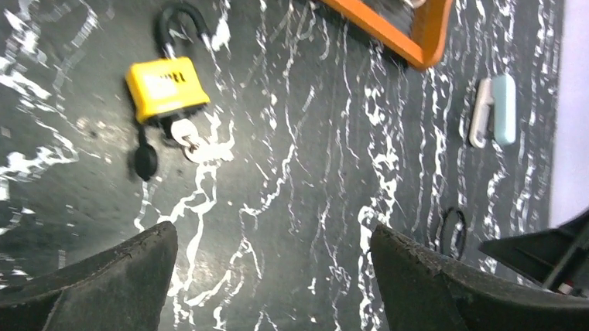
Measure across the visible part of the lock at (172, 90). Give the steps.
Actual size ≈ 4.9 cm
Endpoints: (129, 90), (203, 90)
Apparent size = 203 - 129 = 74 px
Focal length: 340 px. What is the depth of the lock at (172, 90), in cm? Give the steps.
Depth = focal length × actual size / apparent size = 340 × 4.9 / 74 = 22.5 cm
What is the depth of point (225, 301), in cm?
28.3
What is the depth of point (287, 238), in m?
0.32
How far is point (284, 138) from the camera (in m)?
0.31
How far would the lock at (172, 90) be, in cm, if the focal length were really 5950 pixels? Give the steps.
Depth = focal length × actual size / apparent size = 5950 × 4.9 / 74 = 394.0 cm
